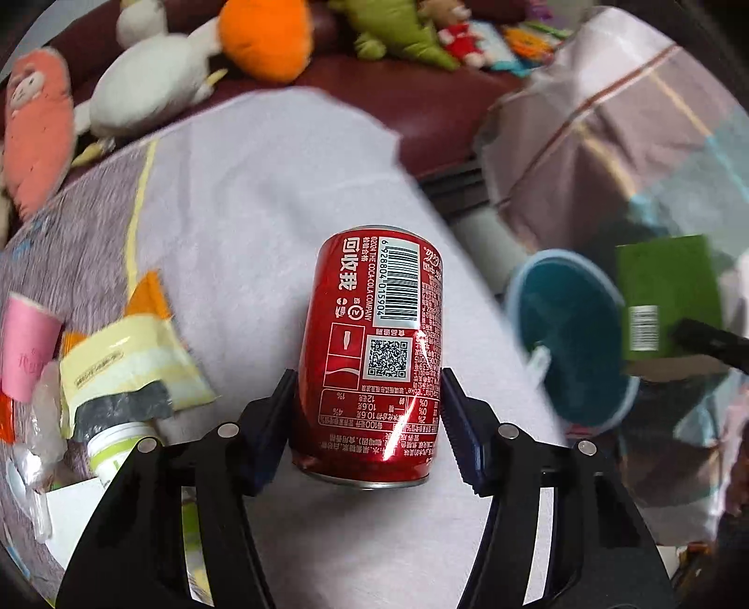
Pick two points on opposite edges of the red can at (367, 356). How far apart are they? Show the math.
Real size ~ 4.8 cm
Edge pixels: (302, 349), (439, 364)
Apparent size = sqrt((439 - 302)**2 + (364 - 349)**2) = 138 px
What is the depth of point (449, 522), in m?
0.130
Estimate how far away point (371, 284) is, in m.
0.099
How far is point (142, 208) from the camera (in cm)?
21.0
